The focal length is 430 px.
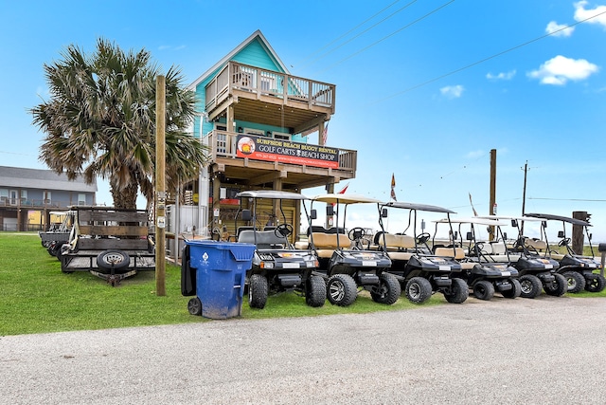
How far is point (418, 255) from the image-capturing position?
9.48 m

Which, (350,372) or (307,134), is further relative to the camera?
(307,134)

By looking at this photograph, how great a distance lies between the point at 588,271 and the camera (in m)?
12.2

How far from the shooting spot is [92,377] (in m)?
4.16

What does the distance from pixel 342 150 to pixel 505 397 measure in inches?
607

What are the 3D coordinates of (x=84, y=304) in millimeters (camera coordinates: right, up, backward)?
(-3905, -1830, -7762)

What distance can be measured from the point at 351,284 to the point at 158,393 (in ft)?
16.3

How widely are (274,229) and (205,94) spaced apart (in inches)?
529

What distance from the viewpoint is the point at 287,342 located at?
562 cm

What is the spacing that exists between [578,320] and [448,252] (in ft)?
9.65

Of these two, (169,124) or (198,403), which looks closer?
(198,403)

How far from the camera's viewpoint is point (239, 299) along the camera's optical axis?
707 cm

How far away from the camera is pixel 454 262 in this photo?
9586mm

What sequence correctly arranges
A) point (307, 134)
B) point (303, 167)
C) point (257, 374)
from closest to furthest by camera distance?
1. point (257, 374)
2. point (303, 167)
3. point (307, 134)

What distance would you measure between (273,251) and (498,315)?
440 centimetres

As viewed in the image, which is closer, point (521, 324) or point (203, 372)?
point (203, 372)

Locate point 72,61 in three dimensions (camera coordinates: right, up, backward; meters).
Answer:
(-6.88, 4.21, -12.95)

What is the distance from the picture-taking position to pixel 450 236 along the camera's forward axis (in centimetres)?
1088

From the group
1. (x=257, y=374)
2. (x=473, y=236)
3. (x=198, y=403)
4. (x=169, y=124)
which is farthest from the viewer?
(x=169, y=124)

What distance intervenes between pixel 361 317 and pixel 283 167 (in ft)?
35.0

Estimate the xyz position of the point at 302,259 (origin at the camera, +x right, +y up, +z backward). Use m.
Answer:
(-0.01, -1.04, -7.95)

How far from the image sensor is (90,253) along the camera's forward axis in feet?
37.7

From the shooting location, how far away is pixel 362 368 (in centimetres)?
465
